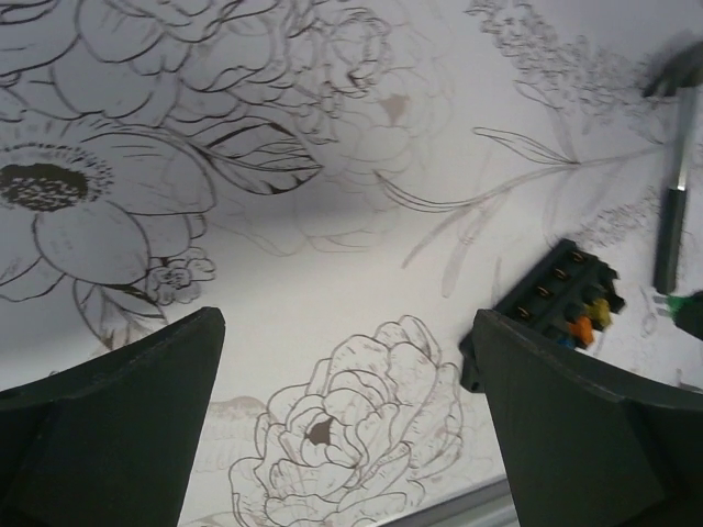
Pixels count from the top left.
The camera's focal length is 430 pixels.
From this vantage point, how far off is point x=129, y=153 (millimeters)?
140 mm.
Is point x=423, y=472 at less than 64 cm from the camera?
Yes.
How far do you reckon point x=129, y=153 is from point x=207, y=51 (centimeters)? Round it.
4 cm.
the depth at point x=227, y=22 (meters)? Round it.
0.14 m.
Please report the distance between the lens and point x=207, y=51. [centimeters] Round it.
14 cm.
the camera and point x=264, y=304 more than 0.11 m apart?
Yes.
